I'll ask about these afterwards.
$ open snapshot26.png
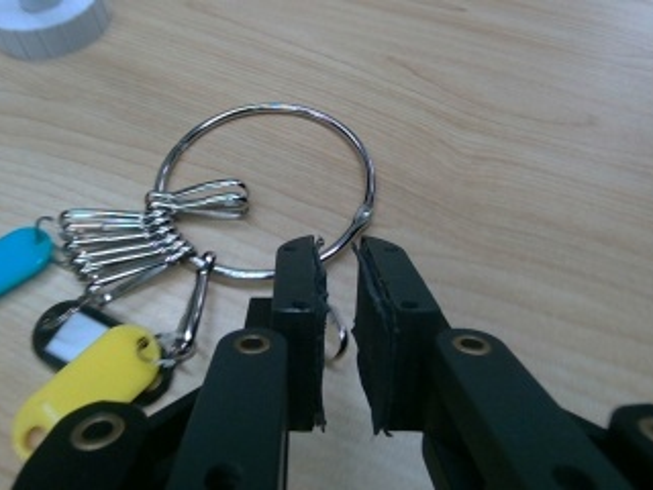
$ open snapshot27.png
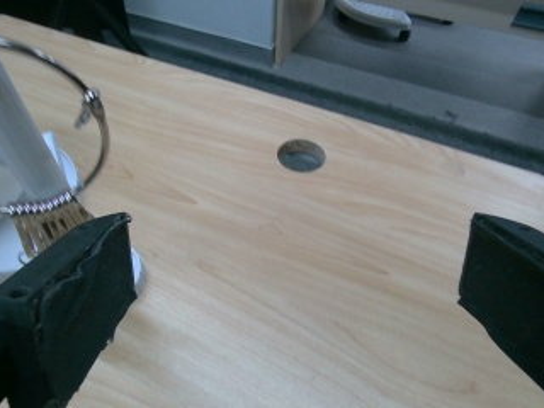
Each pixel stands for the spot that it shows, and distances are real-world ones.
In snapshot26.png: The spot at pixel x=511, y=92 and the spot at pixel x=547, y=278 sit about ten centimetres from each other.
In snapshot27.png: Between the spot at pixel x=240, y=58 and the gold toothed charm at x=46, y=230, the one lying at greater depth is the spot at pixel x=240, y=58.
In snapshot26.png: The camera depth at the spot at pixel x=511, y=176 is eighteen centimetres.
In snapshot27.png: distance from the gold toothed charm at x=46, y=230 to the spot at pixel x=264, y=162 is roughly twenty-two centimetres
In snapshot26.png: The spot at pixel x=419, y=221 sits seventeen centimetres from the camera.
